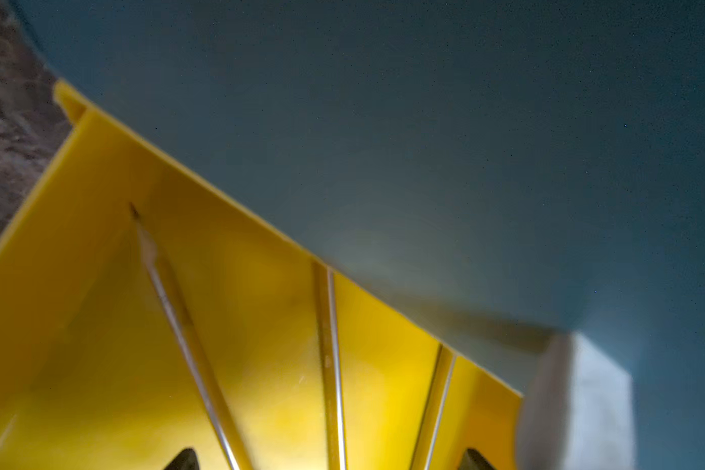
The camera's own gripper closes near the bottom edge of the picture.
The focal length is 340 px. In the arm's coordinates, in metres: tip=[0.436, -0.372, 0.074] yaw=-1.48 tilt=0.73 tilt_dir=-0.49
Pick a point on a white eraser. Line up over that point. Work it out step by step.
White eraser: pixel (574, 430)
Spot straight below the gripper: (272, 419)
Offset right in the picture ≈ 0.007 m
Offset up in the picture ≈ 0.023 m, after correcting for the viewing angle (in raw pixels, the point is below the landing spot)
Picture right, in the arm's axes = (cos(yaw), sin(yaw)) = (cos(-1.48), sin(-1.48)) = (0.091, -0.996)
Picture up, in the arm's axes = (-sin(yaw), cos(yaw)) = (0.996, 0.091)
Move = offset right × picture right + offset up × picture up = 0.007 × (0.091, -0.996) + 0.023 × (0.996, 0.091) = (0.024, -0.005) m
New position = tip + move = (0.436, -0.372) + (0.024, -0.005) = (0.460, -0.377) m
Distance to move = √(0.024² + (-0.005)²) = 0.025 m
Lined up already (within 0.02 m)? 0.025 ≥ 0.02, so no
